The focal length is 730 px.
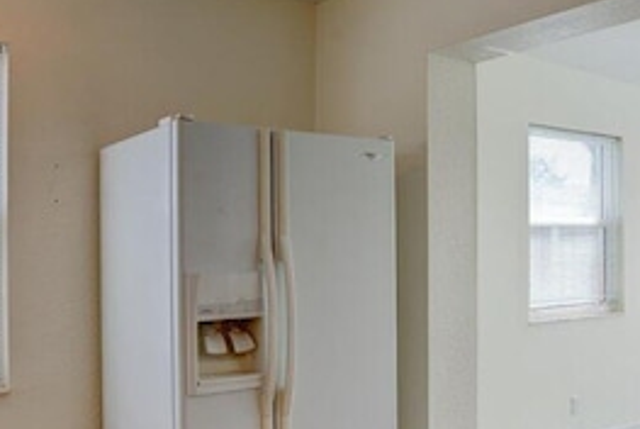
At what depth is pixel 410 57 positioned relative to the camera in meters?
3.02

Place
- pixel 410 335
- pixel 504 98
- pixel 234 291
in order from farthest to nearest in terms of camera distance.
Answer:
pixel 504 98 > pixel 410 335 > pixel 234 291

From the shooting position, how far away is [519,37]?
2.68 m

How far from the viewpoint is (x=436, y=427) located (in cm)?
289

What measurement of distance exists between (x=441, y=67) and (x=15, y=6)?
165 cm

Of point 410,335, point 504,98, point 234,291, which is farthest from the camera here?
point 504,98

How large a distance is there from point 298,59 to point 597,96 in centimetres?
236

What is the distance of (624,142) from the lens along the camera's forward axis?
16.4 ft

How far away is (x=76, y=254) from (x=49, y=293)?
0.59ft

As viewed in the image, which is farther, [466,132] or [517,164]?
[517,164]

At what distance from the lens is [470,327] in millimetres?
3028

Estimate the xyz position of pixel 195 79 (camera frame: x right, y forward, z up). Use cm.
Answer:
(-53, 324, 58)

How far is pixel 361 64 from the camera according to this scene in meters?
3.31

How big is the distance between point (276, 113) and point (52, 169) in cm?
103

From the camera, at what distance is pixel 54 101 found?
2.93 m

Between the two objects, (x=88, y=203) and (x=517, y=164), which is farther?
(x=517, y=164)

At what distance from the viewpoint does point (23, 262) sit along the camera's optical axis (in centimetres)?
284

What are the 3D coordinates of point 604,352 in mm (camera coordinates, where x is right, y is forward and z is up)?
(1959, 4796, -945)

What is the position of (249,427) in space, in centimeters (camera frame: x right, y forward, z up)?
(-23, 242, -72)

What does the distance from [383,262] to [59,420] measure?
4.61ft

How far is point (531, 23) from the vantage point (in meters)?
2.52

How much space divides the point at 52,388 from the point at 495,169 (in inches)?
105
